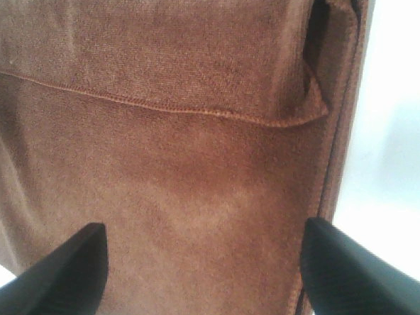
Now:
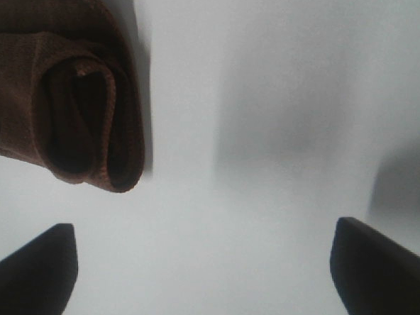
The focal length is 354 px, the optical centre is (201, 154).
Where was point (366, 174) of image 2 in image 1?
out of view
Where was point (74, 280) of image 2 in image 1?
on the gripper
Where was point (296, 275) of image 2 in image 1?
out of view
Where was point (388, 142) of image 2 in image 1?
out of view
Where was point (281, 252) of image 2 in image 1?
out of view
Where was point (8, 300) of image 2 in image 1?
on the gripper
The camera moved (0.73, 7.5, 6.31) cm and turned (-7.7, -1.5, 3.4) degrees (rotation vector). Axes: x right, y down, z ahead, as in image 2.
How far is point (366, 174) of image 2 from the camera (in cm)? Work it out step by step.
In image 1: out of view, so can't triangulate
Estimated depth ≈ 13.9 cm
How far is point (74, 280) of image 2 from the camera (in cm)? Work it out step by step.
In image 1: it moves with the camera, so can't triangulate
Estimated depth ≈ 12.0 cm
